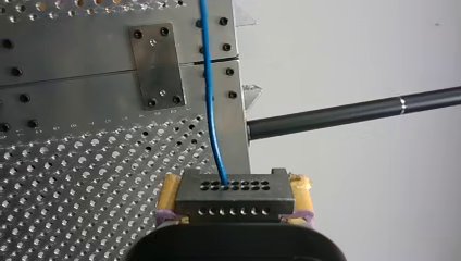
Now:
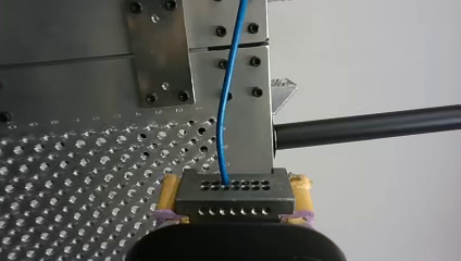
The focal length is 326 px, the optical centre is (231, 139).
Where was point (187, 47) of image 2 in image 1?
[178, 62]
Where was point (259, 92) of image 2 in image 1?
[234, 95]
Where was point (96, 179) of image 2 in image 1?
[109, 171]
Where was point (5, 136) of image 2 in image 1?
[32, 140]
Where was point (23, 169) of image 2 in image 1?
[47, 166]
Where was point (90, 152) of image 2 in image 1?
[103, 149]
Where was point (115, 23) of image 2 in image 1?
[122, 46]
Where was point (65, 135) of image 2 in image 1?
[82, 136]
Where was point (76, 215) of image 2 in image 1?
[91, 203]
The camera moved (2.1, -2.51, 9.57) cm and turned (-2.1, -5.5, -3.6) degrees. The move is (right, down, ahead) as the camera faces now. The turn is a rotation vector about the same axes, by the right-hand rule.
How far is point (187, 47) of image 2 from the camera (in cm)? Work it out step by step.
Match in image 1: (178, 62)
Lens distortion: small
Without the rotation = (178, 62) rotated by (2.1, 5.5, 3.6) degrees = (215, 48)
Shift in x = 215 - 187 = 28 px
Pixels from centre = 215 - 231 = -16 px
Depth = (focal length * move right - pixels from centre * move ahead) / shift = (326 * 2.1 - (-16) * 9.57) / 28 = (684.6 - (-153.12)) / 28 = 837.72 / 28 = 29.9 cm
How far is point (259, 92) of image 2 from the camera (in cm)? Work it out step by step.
Match in image 1: (234, 95)
Lens distortion: small
Without the rotation = (234, 95) rotated by (2.1, 5.5, 3.6) degrees = (269, 84)
Shift in x = 269 - 259 = 10 px
Pixels from centre = 269 - 231 = 38 px
Depth = (focal length * move right - pixels from centre * move ahead) / shift = (326 * 2.1 - 38 * 9.57) / 10 = (684.6 - 363.66) / 10 = 320.94 / 10 = 32.1 cm
